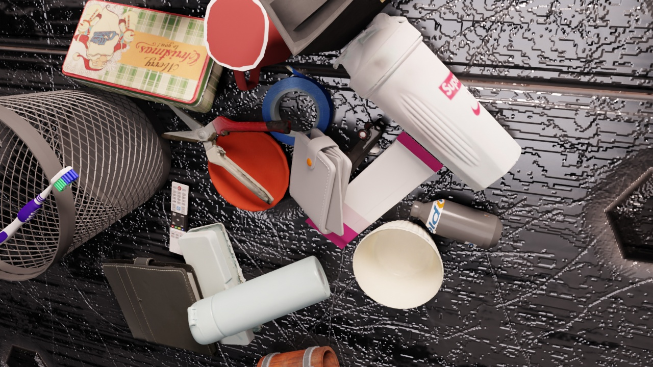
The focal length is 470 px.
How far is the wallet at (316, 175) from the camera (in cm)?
58.9
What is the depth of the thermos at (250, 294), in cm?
67.7
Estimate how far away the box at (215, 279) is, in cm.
74.0
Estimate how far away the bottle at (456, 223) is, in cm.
58.8
